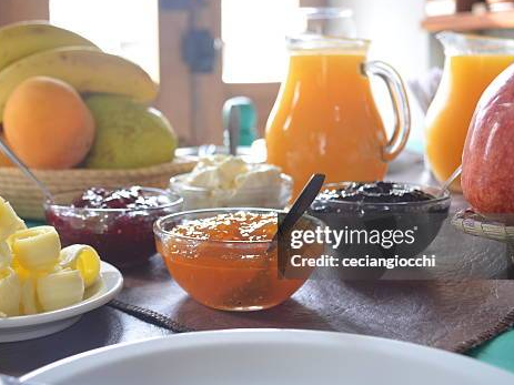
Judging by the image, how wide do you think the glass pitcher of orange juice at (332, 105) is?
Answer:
It measures about 14.0 cm.
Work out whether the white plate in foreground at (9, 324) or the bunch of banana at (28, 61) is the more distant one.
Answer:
My answer is the bunch of banana.
